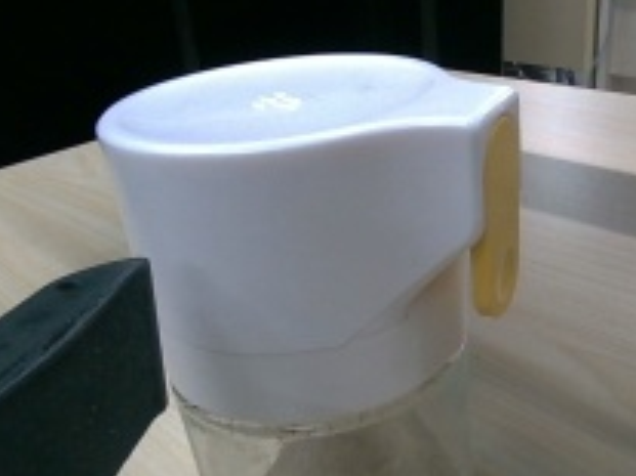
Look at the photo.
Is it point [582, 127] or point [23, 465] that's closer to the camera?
I'd say point [23, 465].
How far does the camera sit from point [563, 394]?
The camera is 234mm from point [563, 394].
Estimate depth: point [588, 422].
I'd say 219mm.
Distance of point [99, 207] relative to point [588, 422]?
About 358mm apart.
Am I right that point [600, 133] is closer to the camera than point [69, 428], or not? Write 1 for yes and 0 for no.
0
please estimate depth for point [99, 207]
Roughly 475mm.
